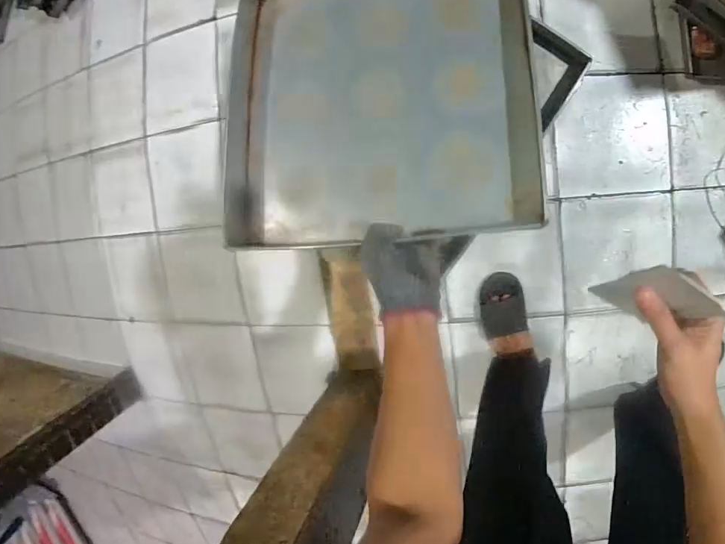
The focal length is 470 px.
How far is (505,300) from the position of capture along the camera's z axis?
1106mm

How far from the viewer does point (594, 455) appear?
1.166m

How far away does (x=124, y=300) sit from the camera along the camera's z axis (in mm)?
1466

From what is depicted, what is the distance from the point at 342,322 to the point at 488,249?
1.398 ft

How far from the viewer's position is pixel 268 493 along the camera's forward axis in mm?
774

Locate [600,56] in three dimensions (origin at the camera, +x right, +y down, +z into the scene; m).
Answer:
(0.558, -0.519, 0.923)

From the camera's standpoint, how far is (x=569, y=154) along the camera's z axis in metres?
0.984

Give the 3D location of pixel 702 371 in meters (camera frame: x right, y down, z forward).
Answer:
(0.283, 0.097, 0.315)

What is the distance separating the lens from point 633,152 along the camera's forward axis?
0.940m

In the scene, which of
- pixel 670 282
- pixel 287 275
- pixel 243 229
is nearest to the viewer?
pixel 670 282

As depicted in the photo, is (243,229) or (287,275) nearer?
(243,229)

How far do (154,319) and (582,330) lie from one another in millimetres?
1316

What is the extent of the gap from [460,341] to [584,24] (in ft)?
2.827

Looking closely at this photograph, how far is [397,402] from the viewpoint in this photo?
0.458 m

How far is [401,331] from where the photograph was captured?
0.505 metres

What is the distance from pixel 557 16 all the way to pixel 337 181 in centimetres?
73.1

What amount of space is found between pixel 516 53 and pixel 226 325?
3.687 ft

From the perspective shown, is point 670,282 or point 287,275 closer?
point 670,282

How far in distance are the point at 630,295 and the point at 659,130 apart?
0.813 metres

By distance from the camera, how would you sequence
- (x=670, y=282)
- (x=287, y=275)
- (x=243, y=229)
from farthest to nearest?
(x=287, y=275), (x=243, y=229), (x=670, y=282)

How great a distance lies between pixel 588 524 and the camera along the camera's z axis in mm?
1238

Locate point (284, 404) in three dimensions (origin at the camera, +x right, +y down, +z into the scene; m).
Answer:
(-0.250, 0.406, 1.379)
